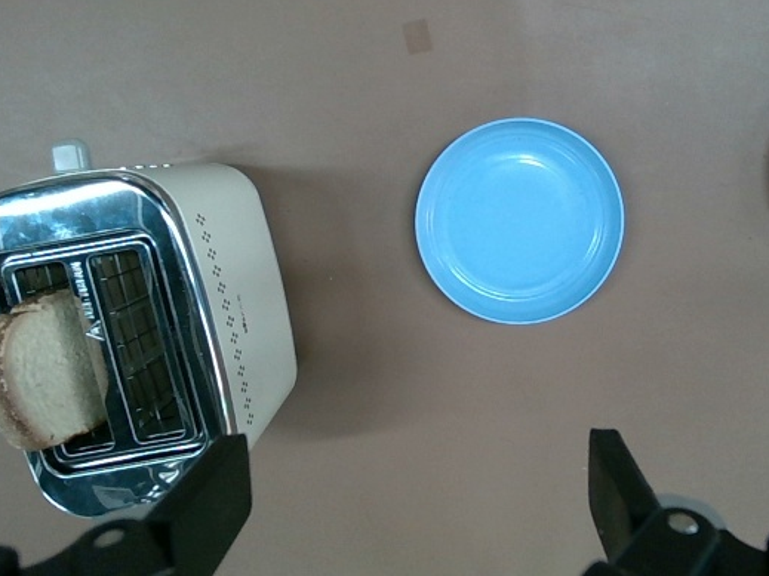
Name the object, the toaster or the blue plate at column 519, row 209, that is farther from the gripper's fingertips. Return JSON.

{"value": "blue plate"}

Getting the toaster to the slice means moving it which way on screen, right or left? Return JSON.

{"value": "left"}

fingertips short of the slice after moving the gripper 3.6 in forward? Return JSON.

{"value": true}

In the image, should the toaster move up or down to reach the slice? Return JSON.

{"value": "down"}

